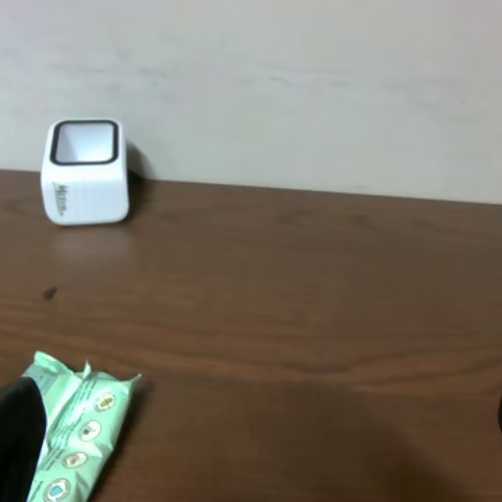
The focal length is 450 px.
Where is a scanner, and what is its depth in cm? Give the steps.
Position in the image: (85, 172)
Opposite edges: (41, 172), (127, 172)
Size in pixels = 127 - 41 = 86 px
Physical size ≈ 8.8 cm
Distance from the camera = focal length · physical size / size in pixels = 450 · 8.8 / 86 = 46.0 cm
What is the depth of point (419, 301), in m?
0.410
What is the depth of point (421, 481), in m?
0.260
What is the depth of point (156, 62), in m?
0.547
